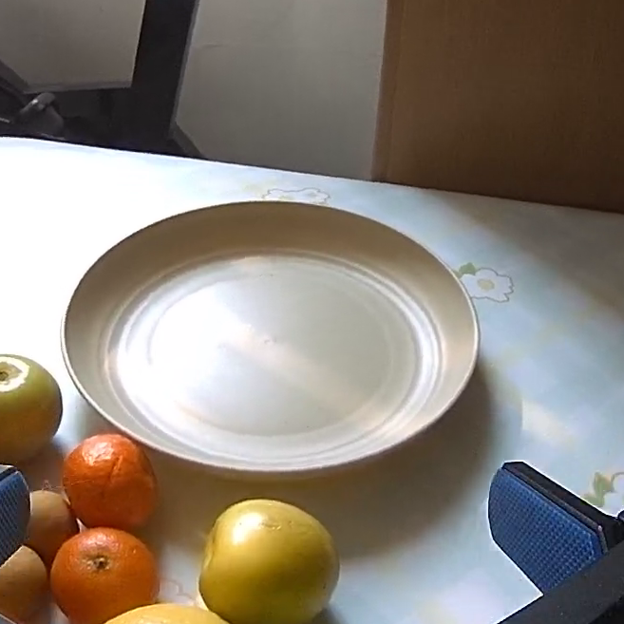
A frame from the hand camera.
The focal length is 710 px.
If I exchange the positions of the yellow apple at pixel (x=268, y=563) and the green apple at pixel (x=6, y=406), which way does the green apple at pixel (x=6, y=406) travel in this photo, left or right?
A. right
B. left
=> A. right
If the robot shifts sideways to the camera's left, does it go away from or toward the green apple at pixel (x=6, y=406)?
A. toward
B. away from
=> A. toward
